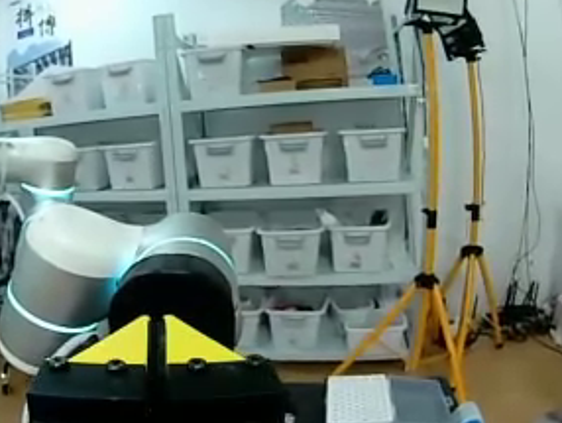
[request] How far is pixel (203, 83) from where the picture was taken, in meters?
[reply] It's roughly 1.811 meters from the lens.
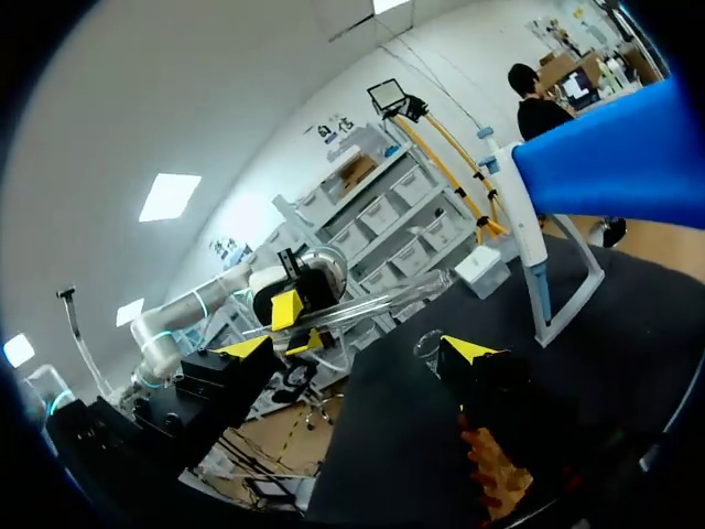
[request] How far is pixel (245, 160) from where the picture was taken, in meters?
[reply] It's roughly 2.336 meters from the lens.
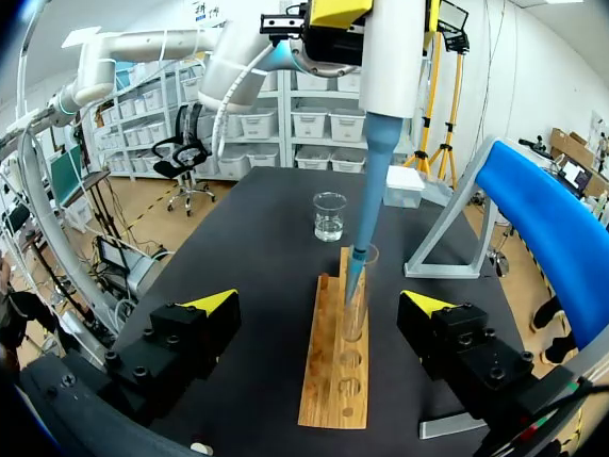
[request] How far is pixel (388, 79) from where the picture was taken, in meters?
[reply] It's roughly 0.071 meters from the lens.
